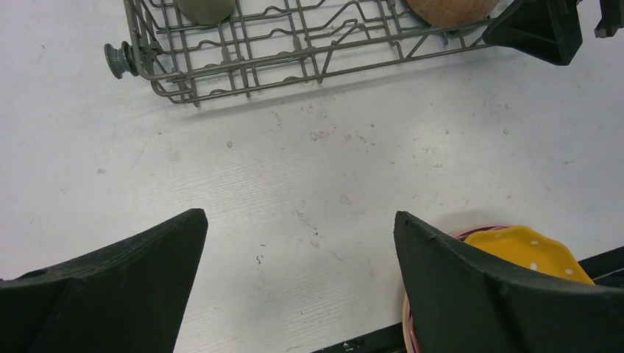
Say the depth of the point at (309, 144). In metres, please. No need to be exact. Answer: 0.37 metres
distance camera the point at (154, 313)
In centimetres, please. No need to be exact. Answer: 10 centimetres
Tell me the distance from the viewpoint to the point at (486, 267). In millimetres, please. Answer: 80 millimetres
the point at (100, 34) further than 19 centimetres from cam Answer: yes
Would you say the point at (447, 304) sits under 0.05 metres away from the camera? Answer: no
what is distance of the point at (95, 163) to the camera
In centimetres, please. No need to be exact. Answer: 34 centimetres
